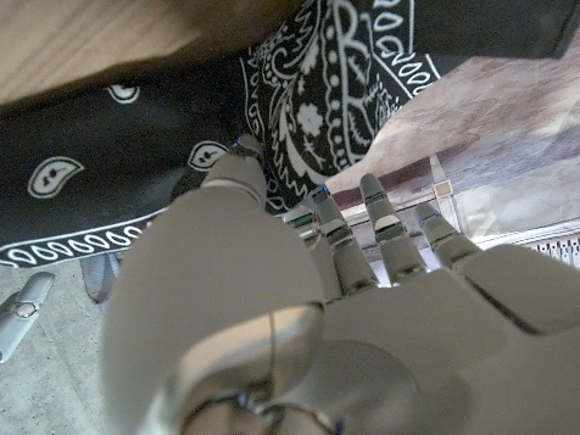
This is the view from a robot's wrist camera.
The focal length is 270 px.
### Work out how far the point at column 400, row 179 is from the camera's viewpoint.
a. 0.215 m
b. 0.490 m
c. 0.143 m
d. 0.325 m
b. 0.490 m

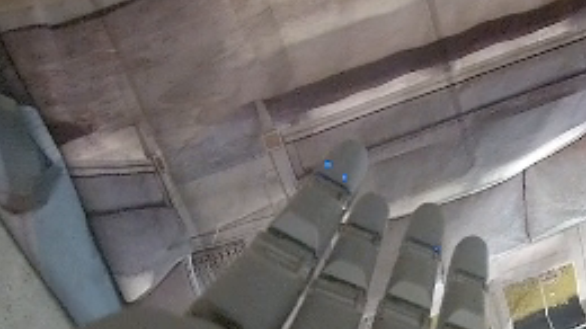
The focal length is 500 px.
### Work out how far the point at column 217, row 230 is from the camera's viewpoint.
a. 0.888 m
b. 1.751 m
a. 0.888 m

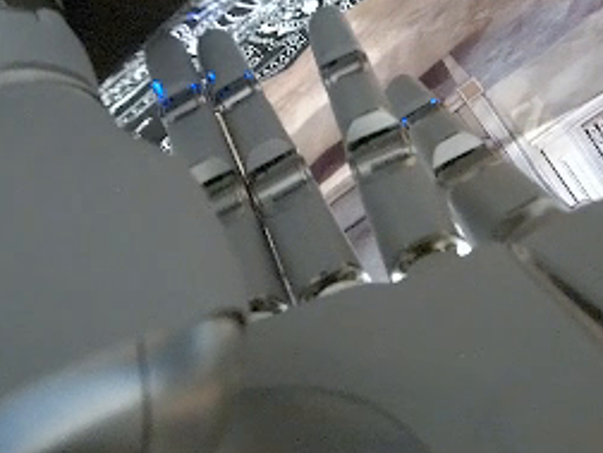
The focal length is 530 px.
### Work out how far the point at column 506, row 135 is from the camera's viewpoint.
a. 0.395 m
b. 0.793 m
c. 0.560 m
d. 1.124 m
b. 0.793 m

